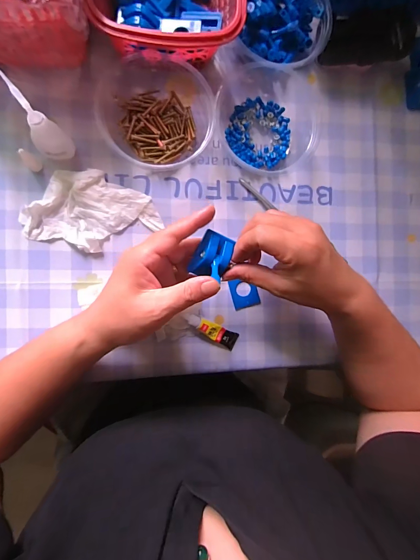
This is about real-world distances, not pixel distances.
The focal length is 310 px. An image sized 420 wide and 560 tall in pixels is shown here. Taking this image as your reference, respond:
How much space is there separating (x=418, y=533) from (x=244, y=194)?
996 millimetres

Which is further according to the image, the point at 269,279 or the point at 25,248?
the point at 25,248

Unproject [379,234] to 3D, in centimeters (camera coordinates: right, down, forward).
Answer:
(21.1, -5.7, 38.0)

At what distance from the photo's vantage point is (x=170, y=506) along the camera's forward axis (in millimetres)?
224

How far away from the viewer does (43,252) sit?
323 millimetres

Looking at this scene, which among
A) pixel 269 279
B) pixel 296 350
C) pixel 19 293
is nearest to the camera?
pixel 269 279

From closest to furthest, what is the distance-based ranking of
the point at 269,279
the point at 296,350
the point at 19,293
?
the point at 269,279 < the point at 19,293 < the point at 296,350

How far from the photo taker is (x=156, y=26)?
315 mm

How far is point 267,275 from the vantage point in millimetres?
275

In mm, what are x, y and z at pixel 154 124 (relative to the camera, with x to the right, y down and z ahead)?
(-60, -168, 331)

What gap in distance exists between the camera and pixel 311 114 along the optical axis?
37.0cm

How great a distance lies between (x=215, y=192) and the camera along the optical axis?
1.162 ft

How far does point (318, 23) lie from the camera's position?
0.343 m

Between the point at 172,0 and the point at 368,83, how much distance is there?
0.245 m

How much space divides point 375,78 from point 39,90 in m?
0.384

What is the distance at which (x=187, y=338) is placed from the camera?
34.7cm

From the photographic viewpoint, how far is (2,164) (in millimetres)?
319

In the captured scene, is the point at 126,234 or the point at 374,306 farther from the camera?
the point at 126,234

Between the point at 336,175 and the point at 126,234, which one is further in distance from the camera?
the point at 336,175

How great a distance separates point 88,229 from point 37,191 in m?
0.067

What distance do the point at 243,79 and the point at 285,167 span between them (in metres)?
0.114

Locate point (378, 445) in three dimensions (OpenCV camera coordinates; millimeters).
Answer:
(477, 468, 866)

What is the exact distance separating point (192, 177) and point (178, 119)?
6.3cm
